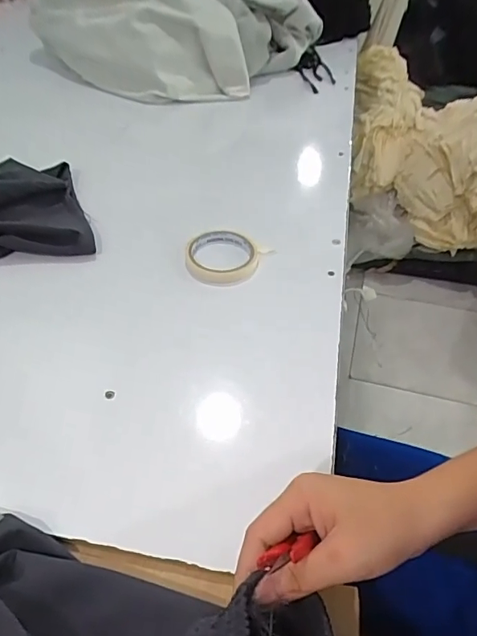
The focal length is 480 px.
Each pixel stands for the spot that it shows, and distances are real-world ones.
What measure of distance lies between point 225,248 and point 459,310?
1.260 metres

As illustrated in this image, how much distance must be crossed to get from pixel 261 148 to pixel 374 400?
0.766 m

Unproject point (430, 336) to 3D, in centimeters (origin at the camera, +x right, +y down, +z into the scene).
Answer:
(61.7, 5.8, 153.1)

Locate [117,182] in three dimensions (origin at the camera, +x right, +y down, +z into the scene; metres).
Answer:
(-0.315, -0.353, 1.239)

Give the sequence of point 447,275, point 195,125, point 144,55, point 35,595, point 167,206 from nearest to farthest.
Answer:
point 35,595 → point 144,55 → point 195,125 → point 167,206 → point 447,275

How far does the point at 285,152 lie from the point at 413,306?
0.725 meters

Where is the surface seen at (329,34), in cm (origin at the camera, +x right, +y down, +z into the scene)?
(21.5, -66.9, 112.4)

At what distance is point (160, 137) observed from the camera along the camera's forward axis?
3.531ft

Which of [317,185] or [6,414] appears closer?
[6,414]

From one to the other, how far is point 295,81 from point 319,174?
406mm

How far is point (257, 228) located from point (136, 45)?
2.420ft

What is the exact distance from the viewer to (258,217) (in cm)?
152.5

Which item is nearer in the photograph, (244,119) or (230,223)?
(244,119)

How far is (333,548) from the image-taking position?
0.901 ft

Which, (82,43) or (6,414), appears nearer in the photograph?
(6,414)

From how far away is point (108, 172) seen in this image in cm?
120.6

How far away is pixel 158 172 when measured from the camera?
120.9 centimetres

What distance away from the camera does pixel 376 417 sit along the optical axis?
51.75 inches

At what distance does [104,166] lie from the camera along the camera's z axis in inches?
46.99

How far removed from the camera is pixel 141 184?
124.8cm

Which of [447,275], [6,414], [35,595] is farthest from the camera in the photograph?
[447,275]

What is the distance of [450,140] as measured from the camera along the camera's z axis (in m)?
1.545
